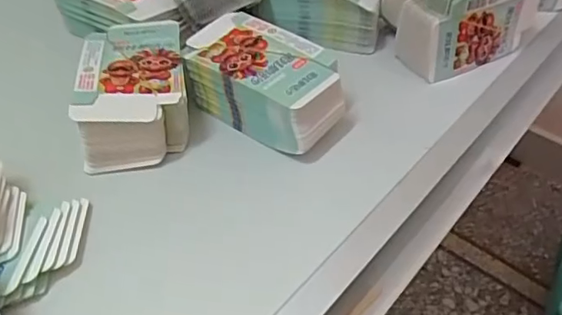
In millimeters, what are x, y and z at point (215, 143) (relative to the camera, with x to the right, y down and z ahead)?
(-58, -13, 469)

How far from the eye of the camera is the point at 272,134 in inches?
17.77

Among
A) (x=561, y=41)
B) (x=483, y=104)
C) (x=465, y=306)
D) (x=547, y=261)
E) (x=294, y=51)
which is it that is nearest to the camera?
(x=294, y=51)

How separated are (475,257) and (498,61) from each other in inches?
31.46

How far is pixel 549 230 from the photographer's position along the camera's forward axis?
1383 mm

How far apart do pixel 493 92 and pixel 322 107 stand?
0.683ft

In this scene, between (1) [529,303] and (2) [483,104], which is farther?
(1) [529,303]

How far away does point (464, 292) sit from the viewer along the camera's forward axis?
1.206m

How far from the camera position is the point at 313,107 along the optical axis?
42.8 cm

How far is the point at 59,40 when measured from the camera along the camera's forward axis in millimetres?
694

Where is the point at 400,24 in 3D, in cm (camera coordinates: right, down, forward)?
(12.7, -14.2, 56.5)

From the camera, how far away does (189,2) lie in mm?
526

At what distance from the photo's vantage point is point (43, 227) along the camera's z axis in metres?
0.371

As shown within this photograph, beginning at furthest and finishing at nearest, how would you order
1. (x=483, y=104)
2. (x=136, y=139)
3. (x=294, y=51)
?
1. (x=483, y=104)
2. (x=294, y=51)
3. (x=136, y=139)

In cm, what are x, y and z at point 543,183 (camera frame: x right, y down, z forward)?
(74.7, 7.3, 150.5)

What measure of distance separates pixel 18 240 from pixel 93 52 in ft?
0.591

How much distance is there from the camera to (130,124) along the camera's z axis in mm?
409

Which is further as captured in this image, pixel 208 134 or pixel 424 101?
pixel 424 101

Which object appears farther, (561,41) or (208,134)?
(561,41)

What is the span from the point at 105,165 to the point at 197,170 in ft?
0.264

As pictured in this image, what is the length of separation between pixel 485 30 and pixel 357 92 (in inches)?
5.75

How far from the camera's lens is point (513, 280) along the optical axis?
1241 mm

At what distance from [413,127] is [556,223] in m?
1.058
